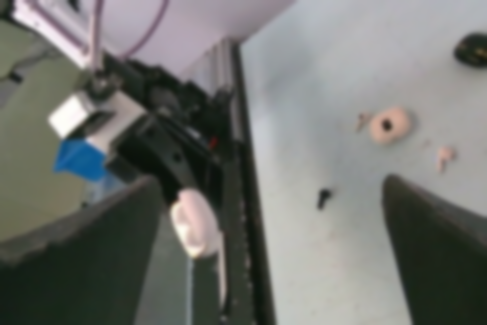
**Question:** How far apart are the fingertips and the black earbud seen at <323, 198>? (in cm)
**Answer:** 38.7 centimetres

